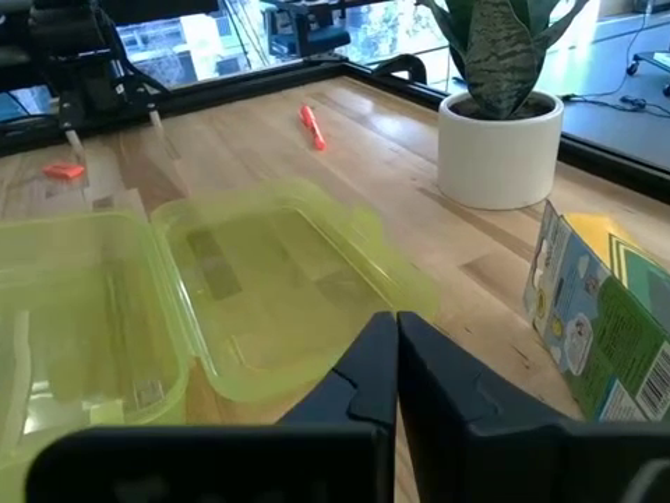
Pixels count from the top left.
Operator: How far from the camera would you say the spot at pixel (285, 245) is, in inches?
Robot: 14.1in
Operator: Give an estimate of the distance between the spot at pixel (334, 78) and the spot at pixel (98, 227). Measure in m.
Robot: 0.509m
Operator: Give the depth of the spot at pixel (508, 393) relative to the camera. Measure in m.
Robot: 0.066m
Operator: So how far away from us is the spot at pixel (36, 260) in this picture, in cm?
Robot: 34.9cm
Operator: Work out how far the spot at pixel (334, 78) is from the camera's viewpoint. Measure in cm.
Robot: 75.1cm
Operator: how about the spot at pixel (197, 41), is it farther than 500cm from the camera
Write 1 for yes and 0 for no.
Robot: 0
